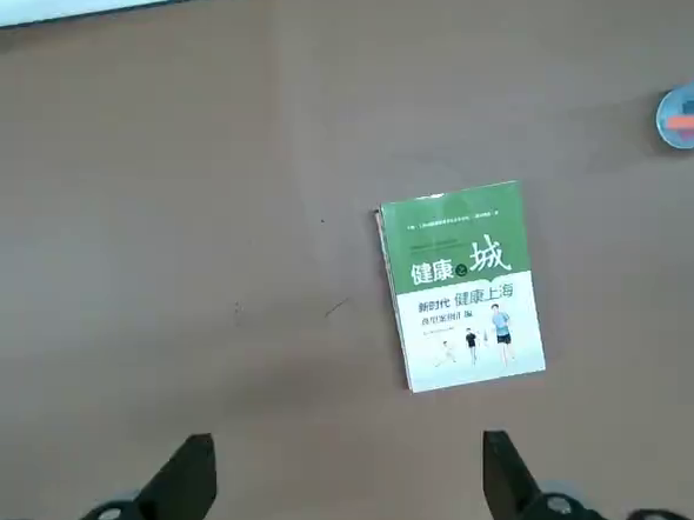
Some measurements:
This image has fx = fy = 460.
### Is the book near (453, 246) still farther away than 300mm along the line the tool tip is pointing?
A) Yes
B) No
A

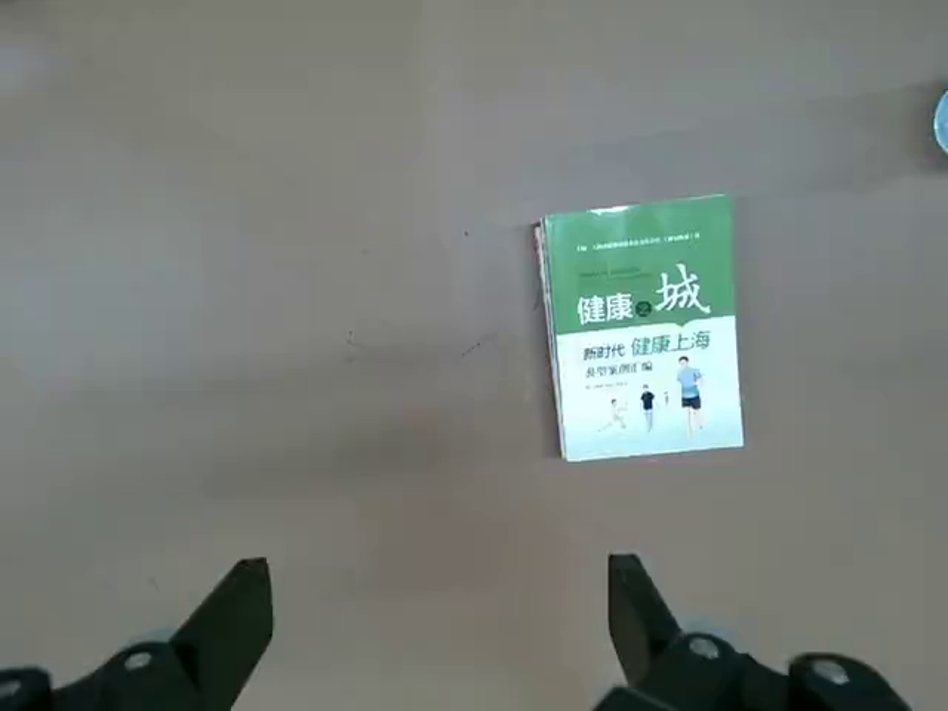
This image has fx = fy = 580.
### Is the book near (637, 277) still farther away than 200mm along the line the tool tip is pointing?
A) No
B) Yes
B

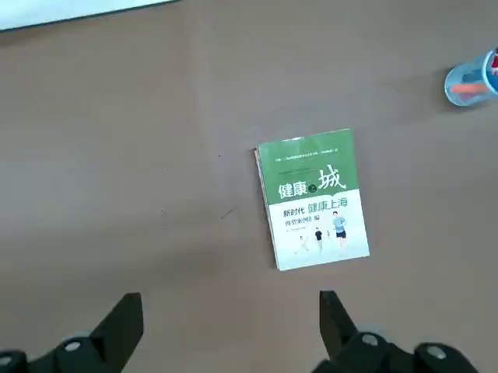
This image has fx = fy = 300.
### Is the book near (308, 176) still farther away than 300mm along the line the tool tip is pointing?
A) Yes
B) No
A

